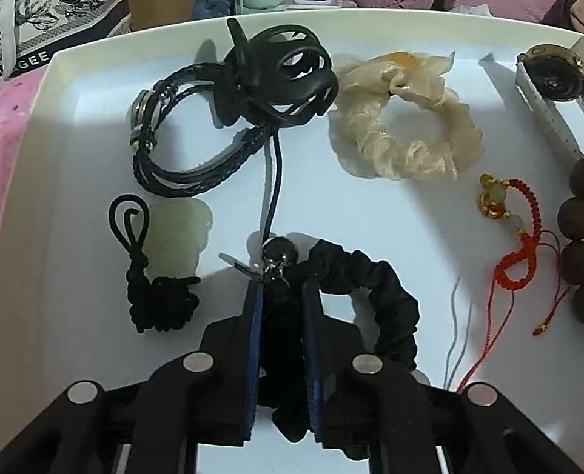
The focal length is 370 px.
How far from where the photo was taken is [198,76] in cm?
15.9

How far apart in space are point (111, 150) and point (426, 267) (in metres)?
0.14

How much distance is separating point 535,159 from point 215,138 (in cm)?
16.0

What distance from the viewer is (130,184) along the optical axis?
149 mm

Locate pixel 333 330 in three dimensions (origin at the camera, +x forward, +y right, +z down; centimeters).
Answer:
(9.2, 1.0, 2.3)

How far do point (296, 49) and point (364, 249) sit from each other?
8.5 cm

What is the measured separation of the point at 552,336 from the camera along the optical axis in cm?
12.7

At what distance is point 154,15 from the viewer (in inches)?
19.03

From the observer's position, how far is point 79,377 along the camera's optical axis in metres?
0.12

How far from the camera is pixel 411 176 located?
0.14 meters

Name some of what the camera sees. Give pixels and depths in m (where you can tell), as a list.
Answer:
- white tray [51,154]: 0.143 m
- black scrunchie [379,293]: 0.125 m
- red cord charm [528,245]
- metal clip [276,257]: 0.131 m

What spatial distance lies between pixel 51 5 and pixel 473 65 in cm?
43.2

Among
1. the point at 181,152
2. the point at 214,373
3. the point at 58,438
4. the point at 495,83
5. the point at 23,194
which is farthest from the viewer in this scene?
the point at 495,83

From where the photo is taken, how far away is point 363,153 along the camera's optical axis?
147 millimetres

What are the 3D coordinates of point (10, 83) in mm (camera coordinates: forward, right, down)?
(170, -176, -91)

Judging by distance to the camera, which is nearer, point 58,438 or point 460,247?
point 58,438

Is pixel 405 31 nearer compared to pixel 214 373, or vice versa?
pixel 214 373

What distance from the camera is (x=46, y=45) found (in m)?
0.33
